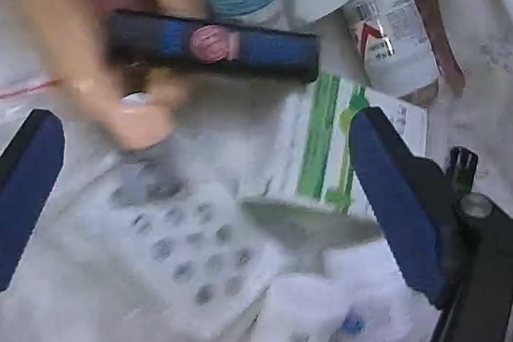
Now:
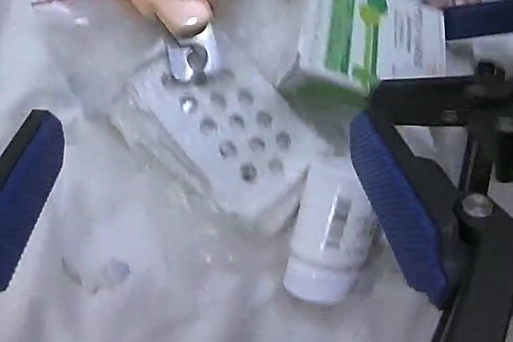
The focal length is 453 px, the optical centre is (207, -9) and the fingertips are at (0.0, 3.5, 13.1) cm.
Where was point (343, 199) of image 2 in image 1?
[300, 335]
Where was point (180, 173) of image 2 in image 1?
[133, 293]
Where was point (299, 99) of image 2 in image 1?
[265, 213]
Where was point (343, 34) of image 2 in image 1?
[320, 150]
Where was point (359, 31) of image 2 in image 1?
[337, 144]
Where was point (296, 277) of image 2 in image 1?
out of view
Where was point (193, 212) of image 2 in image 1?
[147, 327]
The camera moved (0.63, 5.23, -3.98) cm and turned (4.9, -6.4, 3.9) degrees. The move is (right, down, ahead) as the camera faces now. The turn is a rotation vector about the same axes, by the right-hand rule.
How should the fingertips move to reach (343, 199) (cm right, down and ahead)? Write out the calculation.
Same point in image 1: (300, 335)
Lens distortion: too large to triangulate
Depth ≈ 15.4 cm
Right of the camera ≈ 5.2 cm
Down from the camera ≈ 7.9 cm
From the fingertips = (right, down, depth) - fingertips = (5.2, 7.9, 15.4) - (0.0, 3.5, 13.1) = (5.2, 4.4, 2.3) cm
Would the fingertips close on that exact spot? no
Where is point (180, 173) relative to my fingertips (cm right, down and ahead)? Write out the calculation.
Same point in image 1: (133, 293)
Lens distortion: too large to triangulate
Depth ≈ 17.5 cm
Right of the camera ≈ -1.1 cm
Down from the camera ≈ 7.5 cm
From the fingertips = (right, down, depth) - fingertips = (-1.1, 7.5, 17.5) - (0.0, 3.5, 13.1) = (-1.1, 4.0, 4.4) cm
Would the fingertips close on that exact spot? no
